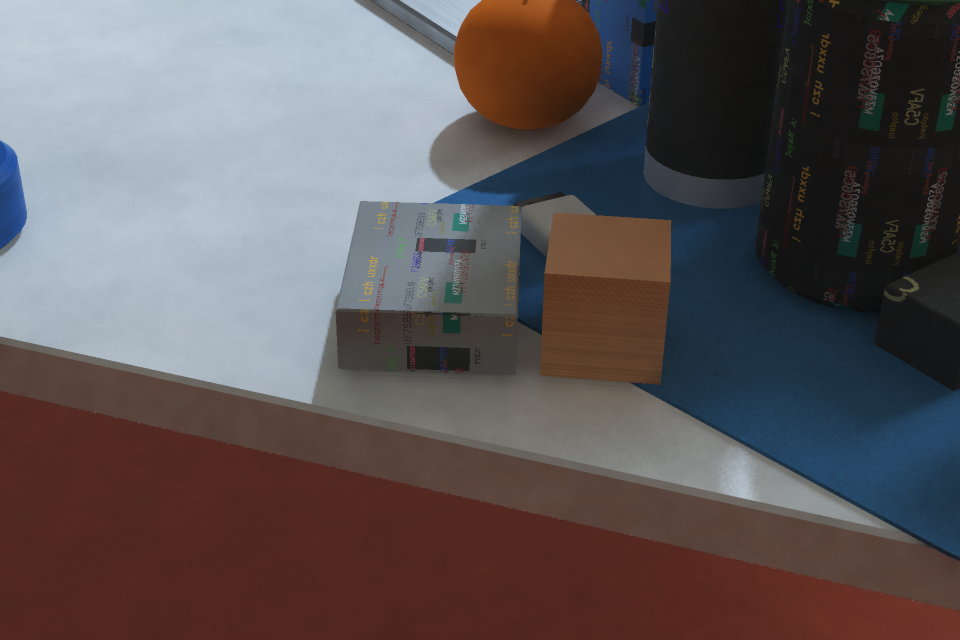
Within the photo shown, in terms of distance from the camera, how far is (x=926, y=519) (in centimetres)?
49.9

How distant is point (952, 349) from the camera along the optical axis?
554mm

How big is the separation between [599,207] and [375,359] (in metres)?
0.162

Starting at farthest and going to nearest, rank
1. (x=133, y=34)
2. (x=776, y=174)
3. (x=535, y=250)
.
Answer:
1. (x=133, y=34)
2. (x=535, y=250)
3. (x=776, y=174)

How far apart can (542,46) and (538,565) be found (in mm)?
785

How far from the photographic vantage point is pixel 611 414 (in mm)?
549

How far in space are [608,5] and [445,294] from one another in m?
0.268

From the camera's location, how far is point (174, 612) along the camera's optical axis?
4.395ft

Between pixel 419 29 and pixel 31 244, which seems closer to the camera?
pixel 31 244

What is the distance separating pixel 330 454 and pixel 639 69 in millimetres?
303

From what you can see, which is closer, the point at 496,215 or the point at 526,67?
the point at 496,215

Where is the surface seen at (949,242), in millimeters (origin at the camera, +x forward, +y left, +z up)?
(594, -188, 31)

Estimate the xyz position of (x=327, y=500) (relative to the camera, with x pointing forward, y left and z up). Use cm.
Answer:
(147.2, 15.2, -17.9)

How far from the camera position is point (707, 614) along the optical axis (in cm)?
134.6

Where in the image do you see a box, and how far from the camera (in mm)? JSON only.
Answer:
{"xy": [431, 289], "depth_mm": 564}

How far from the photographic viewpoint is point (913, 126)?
554 mm

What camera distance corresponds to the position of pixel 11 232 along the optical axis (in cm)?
64.0

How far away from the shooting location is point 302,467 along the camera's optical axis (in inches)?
59.62
